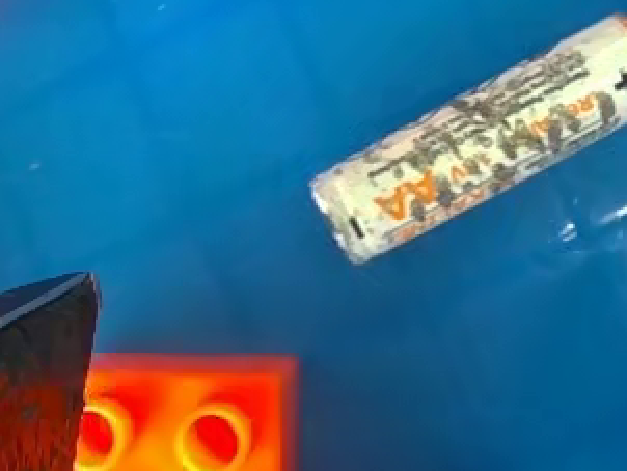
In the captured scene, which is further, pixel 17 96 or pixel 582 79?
pixel 17 96

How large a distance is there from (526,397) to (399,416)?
0.019 metres

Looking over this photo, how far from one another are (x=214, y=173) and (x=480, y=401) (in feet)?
0.173

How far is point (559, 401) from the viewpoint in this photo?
119 mm

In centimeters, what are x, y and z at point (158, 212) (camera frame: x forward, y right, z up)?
(12.7, -2.4, 0.3)

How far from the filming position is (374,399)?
0.122 m

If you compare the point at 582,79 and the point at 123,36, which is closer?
the point at 582,79

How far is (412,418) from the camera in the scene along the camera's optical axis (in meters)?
0.122

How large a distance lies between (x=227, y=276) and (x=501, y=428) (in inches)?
1.84

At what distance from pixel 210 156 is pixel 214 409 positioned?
0.139 ft

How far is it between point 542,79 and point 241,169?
0.151 ft

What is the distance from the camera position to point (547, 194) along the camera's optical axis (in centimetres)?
12.2

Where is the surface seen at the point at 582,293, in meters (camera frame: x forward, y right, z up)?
(0.120, 0.040, -0.009)

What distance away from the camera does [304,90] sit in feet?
0.412

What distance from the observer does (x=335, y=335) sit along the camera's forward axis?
124 millimetres

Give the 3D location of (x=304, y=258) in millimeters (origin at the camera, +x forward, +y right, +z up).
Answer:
(125, -1, -4)

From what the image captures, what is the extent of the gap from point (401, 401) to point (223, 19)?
0.064 meters

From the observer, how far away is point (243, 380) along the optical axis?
105 mm

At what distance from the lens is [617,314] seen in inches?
4.71

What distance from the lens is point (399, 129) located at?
0.382 ft
